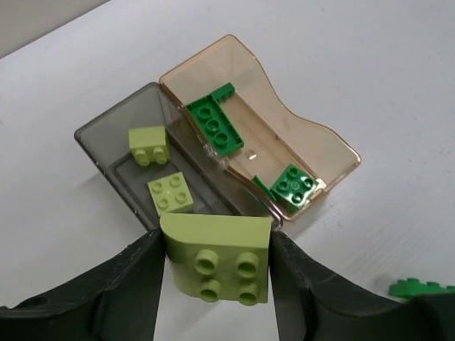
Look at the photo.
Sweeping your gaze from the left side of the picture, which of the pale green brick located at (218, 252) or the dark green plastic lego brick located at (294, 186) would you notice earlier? the pale green brick
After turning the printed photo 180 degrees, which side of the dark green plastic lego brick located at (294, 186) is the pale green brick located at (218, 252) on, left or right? right
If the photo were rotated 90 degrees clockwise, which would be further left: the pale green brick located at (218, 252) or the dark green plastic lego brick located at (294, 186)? the pale green brick
